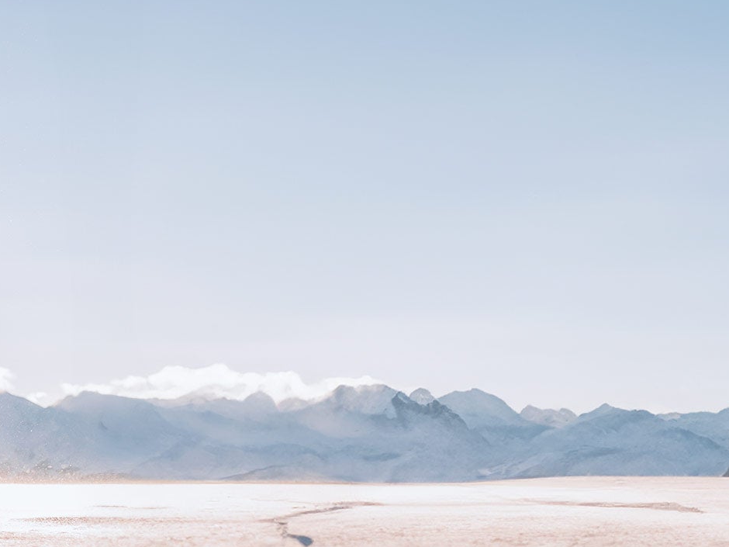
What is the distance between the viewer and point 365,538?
17.4 feet

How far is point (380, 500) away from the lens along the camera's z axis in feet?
32.4

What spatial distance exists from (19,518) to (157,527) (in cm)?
158

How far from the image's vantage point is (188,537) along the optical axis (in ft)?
17.8

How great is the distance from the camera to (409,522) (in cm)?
650

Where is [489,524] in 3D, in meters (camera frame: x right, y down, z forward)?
(0.71, 1.47, 6.30)

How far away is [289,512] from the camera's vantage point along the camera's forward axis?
7.77 m

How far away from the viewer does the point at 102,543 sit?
508cm

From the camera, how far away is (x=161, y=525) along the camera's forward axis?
6427mm

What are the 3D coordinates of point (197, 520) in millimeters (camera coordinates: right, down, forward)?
(-1134, 1671, 6964)

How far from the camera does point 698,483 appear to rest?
681 inches

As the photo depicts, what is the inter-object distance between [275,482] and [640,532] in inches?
448

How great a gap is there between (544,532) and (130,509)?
4135 mm

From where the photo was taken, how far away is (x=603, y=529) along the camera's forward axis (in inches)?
231

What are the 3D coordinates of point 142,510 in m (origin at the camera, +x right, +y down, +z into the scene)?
(-1.82, 1.94, 8.37)
